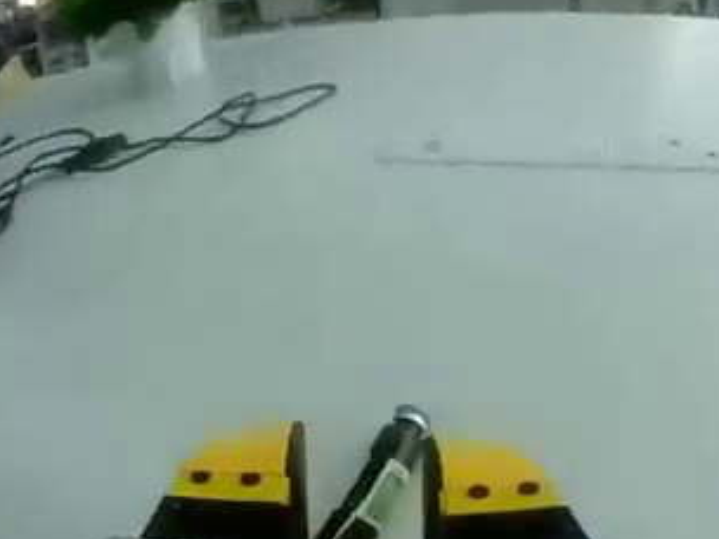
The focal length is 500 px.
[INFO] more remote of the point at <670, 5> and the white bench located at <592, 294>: point at <670, 5>
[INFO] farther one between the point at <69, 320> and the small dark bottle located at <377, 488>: point at <69, 320>
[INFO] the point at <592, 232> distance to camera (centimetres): 27.9
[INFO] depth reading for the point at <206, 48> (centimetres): 101.0
